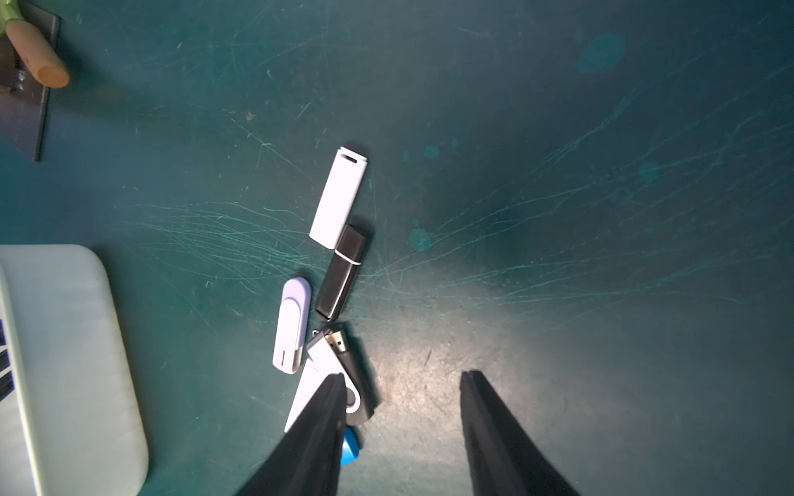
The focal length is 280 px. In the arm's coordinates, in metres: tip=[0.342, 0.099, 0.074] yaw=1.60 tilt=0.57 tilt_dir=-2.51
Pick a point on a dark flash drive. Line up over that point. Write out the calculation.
Dark flash drive: pixel (348, 253)
Where the gripper would land: (438, 331)
Offset right in the image ≈ -0.053 m
Offset up in the image ≈ 0.041 m
Image right, in the arm's axes = (cos(yaw), sin(yaw)) = (cos(1.60), sin(1.60)) = (-0.029, 1.000)
Image up, in the arm's axes = (-sin(yaw), cos(yaw)) = (-1.000, -0.029)
Move = offset right × image right + offset up × image up = -0.053 × (-0.029, 1.000) + 0.041 × (-1.000, -0.029) = (-0.039, -0.054) m
Goal = tip + move = (0.342, 0.099) + (-0.039, -0.054) = (0.303, 0.045) m
Distance to move = √((-0.039)² + (-0.054)²) = 0.067 m
Lined up before moving (within 0.02 m)? 0.067 ≥ 0.02, so no
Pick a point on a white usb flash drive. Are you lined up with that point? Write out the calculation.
White usb flash drive: pixel (348, 166)
Where the gripper would land: (438, 331)
Offset right in the image ≈ -0.054 m
Offset up in the image ≈ 0.090 m
Image right, in the arm's axes = (cos(yaw), sin(yaw)) = (cos(1.60), sin(1.60)) = (-0.029, 1.000)
Image up, in the arm's axes = (-sin(yaw), cos(yaw)) = (-1.000, -0.029)
Move = offset right × image right + offset up × image up = -0.054 × (-0.029, 1.000) + 0.090 × (-1.000, -0.029) = (-0.088, -0.057) m
Goal = tip + move = (0.342, 0.099) + (-0.088, -0.057) = (0.254, 0.042) m
Distance to move = √((-0.088)² + (-0.057)²) = 0.105 m
Lined up (within 0.02 m)? 0.105 ≥ 0.02, so no
